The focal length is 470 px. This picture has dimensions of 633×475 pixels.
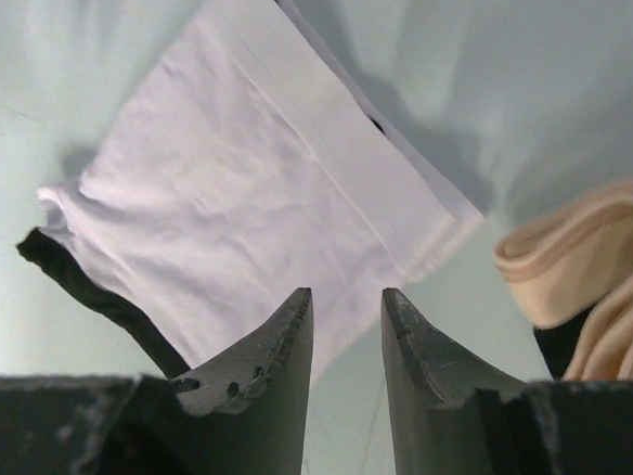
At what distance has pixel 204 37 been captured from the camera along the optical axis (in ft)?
0.803

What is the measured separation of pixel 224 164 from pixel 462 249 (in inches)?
5.15

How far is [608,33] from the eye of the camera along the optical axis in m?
0.158

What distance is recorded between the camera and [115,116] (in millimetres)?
286

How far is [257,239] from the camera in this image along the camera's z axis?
0.246m

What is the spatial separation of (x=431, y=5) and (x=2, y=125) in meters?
0.311

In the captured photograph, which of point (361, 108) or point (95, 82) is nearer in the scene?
point (361, 108)

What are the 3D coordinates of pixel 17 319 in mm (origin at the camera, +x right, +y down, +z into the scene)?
(-230, 63, 372)

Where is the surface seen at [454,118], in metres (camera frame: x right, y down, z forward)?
(0.057, -0.049, 0.189)

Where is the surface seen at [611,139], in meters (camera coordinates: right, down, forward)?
(0.107, -0.036, 0.162)

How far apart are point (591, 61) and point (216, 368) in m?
0.165

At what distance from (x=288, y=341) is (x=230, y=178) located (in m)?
0.165

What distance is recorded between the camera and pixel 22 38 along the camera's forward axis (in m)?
0.318

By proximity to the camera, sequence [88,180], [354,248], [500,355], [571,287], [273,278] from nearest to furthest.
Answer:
[571,287]
[500,355]
[354,248]
[273,278]
[88,180]

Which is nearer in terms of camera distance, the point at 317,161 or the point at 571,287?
the point at 571,287

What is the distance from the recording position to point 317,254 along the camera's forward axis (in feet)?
0.753

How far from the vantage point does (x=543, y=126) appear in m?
0.172

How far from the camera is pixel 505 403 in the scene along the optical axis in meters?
0.041

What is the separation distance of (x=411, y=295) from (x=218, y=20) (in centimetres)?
16.7

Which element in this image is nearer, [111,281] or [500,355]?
[500,355]

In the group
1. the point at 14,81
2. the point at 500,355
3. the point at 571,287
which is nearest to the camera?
the point at 571,287

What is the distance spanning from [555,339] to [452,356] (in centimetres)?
10.9

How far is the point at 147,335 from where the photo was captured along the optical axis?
0.286 metres
